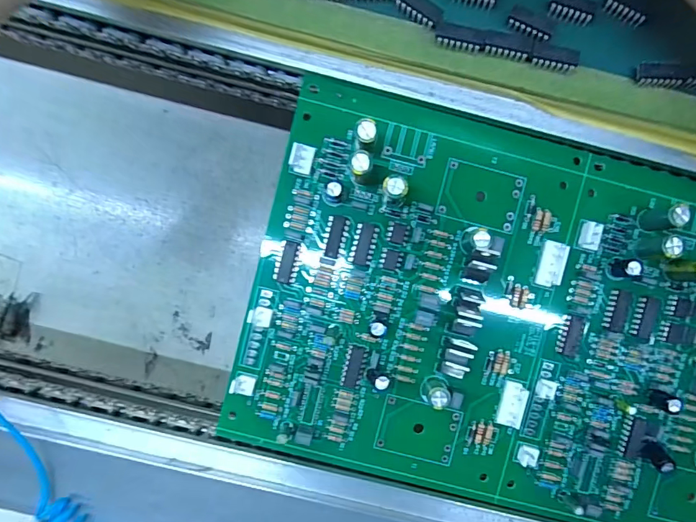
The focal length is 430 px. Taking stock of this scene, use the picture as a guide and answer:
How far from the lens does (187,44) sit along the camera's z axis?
0.667 ft

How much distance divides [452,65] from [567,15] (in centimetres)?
5.0

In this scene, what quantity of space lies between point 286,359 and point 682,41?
0.701ft

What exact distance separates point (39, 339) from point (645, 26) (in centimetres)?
39.1

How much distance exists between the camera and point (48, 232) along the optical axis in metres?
0.31

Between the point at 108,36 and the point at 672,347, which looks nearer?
the point at 672,347

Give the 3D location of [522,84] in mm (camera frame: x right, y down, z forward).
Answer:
(71, -71, 175)

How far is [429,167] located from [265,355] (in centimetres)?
11.2

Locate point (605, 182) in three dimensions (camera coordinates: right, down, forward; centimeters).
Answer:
(11.5, -3.5, 18.8)

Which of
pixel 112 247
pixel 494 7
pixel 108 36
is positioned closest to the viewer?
pixel 494 7

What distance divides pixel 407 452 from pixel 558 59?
0.583 ft

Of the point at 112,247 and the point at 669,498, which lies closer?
the point at 669,498

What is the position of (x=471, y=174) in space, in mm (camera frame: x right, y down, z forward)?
(56, -38, 192)

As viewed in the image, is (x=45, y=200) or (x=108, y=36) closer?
(x=108, y=36)

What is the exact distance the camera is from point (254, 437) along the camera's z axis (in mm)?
197

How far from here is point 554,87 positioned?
0.17 metres

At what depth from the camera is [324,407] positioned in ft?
0.64

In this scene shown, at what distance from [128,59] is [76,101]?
102 millimetres

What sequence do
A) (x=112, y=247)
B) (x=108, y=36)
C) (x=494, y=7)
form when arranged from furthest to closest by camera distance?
(x=112, y=247)
(x=108, y=36)
(x=494, y=7)

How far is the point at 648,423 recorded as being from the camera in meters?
0.18

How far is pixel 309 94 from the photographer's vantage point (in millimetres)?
198

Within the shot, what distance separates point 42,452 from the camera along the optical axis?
190 millimetres

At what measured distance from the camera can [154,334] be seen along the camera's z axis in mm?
305
